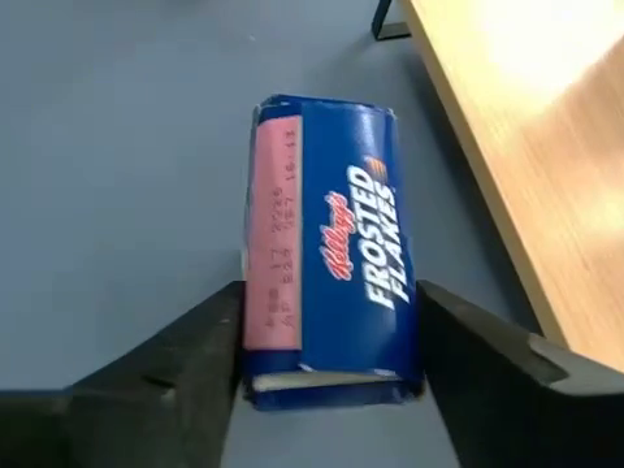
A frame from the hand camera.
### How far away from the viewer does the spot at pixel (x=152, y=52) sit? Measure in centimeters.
Roughly 25.3 cm

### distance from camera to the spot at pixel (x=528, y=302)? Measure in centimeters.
Roughly 22.8 cm

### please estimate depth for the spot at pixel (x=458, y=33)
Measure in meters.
Roughly 0.228 m

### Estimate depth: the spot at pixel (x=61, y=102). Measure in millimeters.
Roughly 234 mm

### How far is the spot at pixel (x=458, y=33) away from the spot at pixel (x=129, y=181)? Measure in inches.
Roughly 7.6 in

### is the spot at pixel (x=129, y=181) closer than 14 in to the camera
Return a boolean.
True

